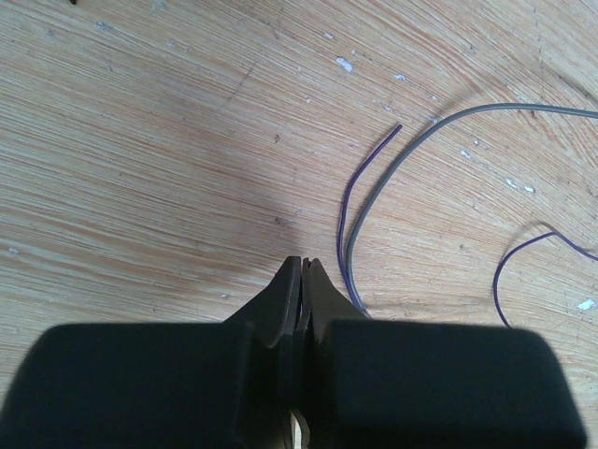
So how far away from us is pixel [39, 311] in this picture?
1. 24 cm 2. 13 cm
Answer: 2
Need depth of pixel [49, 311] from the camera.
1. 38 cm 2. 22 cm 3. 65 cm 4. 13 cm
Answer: 4
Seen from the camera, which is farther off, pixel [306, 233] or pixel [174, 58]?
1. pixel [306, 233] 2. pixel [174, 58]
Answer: 1
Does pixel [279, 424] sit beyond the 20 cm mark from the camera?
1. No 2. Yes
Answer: 1
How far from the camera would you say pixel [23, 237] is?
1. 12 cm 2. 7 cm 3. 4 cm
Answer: 1
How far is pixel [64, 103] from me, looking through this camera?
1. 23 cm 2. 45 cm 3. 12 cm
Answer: 3
